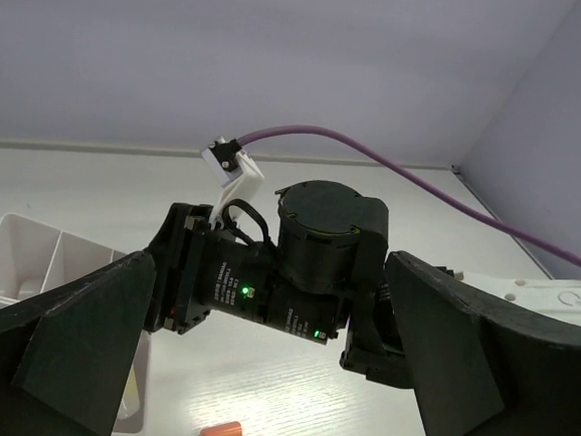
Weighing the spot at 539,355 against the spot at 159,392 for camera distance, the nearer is the spot at 539,355.
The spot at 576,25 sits 32 in from the camera.
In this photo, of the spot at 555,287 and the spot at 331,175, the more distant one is the spot at 331,175.
